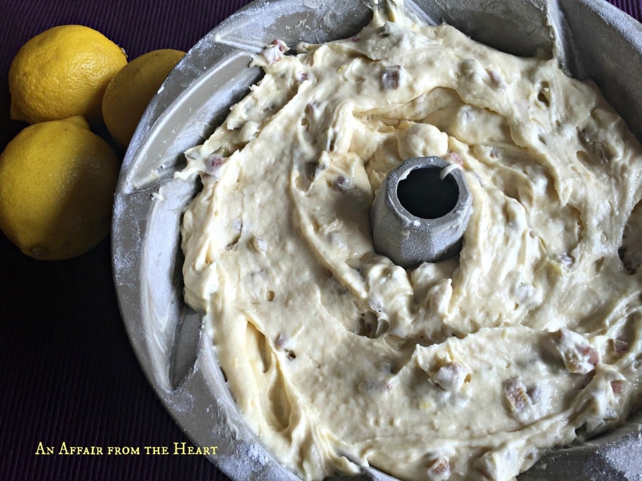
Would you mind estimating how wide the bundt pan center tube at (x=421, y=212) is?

4.3 centimeters

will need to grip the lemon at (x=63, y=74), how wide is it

5.9 centimeters

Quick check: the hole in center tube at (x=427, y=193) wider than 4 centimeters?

no

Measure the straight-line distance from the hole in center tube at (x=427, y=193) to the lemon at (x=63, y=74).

21.5 centimeters

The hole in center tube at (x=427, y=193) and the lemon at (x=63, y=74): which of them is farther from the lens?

the lemon

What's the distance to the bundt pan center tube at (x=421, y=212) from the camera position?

39.6 centimeters

